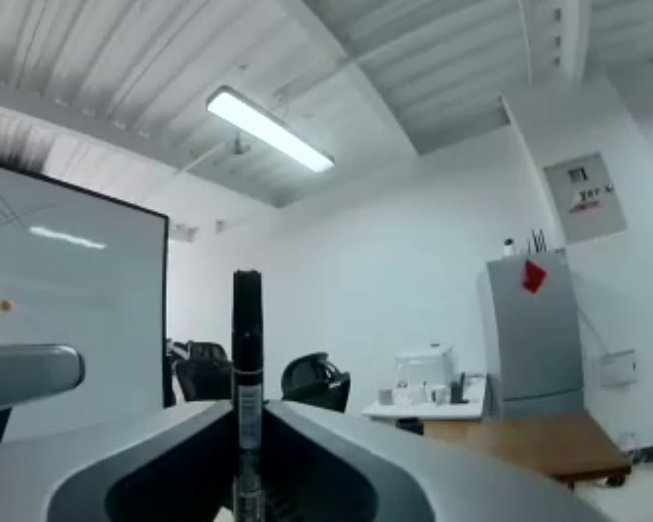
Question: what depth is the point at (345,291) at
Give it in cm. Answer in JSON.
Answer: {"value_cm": 283.4}

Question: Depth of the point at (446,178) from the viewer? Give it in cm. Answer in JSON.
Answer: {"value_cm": 249.7}

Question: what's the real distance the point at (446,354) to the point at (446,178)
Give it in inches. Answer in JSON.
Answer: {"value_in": 58.7}

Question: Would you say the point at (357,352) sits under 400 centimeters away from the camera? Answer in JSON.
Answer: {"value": true}

